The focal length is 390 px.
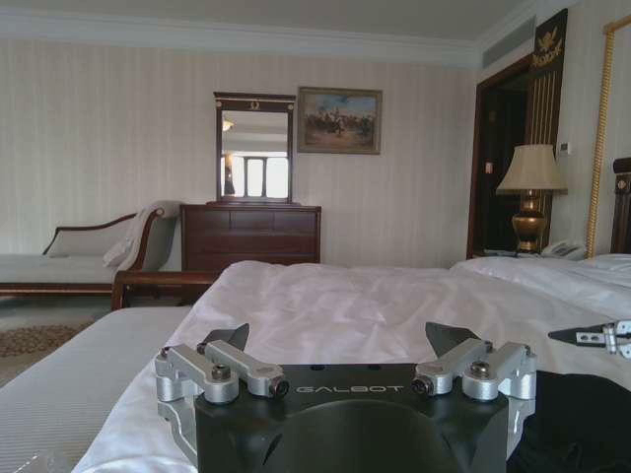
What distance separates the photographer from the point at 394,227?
386.0cm

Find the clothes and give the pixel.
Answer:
(582, 415)

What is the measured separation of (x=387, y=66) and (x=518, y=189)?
1.88 m

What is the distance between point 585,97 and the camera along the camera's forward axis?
97.25 inches

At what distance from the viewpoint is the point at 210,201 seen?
3.63 metres

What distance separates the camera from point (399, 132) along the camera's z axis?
12.382 ft

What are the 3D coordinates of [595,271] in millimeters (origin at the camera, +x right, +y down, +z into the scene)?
(1050, 113, 1457)

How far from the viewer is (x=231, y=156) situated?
357.5 cm

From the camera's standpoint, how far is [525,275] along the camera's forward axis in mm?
1464

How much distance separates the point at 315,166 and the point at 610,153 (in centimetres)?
226.8

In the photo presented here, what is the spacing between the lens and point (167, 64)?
3471 mm

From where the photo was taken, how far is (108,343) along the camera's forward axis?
4.075 feet

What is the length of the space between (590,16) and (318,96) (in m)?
2.08

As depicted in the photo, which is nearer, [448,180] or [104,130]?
[104,130]

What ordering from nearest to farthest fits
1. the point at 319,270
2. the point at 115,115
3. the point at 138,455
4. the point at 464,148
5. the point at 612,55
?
1. the point at 138,455
2. the point at 319,270
3. the point at 612,55
4. the point at 115,115
5. the point at 464,148

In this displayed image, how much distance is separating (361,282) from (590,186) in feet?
6.25

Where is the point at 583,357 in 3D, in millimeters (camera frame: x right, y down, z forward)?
(534, 233, 777)

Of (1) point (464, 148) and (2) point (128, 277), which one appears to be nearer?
(2) point (128, 277)
